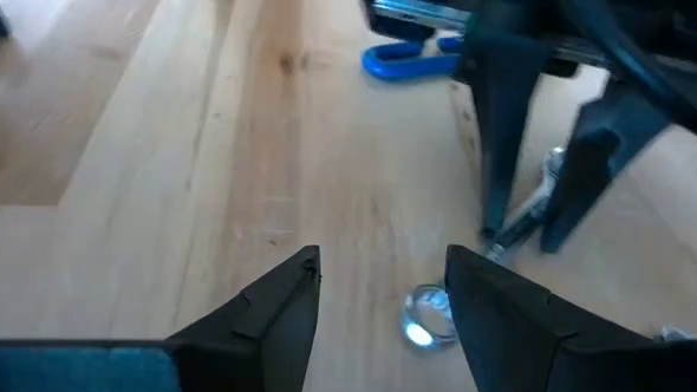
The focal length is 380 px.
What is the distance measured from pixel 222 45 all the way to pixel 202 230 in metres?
0.13

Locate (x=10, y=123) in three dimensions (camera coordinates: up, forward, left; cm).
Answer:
(3.0, 16.0, 14.1)

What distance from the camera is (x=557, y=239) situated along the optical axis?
152mm

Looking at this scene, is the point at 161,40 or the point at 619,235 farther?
the point at 161,40

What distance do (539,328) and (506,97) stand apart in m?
0.11

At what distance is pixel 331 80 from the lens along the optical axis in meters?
0.21

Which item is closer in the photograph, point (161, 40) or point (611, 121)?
point (611, 121)

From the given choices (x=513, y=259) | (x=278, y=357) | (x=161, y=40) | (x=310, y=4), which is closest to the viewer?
(x=278, y=357)

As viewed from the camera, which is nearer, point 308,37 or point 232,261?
point 232,261

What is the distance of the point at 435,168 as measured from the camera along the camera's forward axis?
182 mm

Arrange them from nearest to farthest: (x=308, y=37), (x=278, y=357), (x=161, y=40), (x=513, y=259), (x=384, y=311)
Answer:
(x=278, y=357), (x=384, y=311), (x=513, y=259), (x=161, y=40), (x=308, y=37)

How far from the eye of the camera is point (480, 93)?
0.16 m

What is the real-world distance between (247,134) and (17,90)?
4.09 inches

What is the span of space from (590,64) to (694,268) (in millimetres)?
105

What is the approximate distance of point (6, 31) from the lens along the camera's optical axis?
19.5cm

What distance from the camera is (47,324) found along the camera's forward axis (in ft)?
0.38

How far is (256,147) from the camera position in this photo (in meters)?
0.17

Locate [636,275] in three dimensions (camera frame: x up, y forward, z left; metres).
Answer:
(-0.034, 0.160, -0.123)

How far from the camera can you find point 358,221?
6.14 inches

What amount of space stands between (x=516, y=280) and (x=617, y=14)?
11.4 cm

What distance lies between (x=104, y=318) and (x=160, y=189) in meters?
0.05

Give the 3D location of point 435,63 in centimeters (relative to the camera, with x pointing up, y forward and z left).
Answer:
(8.0, 22.9, -5.2)

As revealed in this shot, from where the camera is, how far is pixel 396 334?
129mm
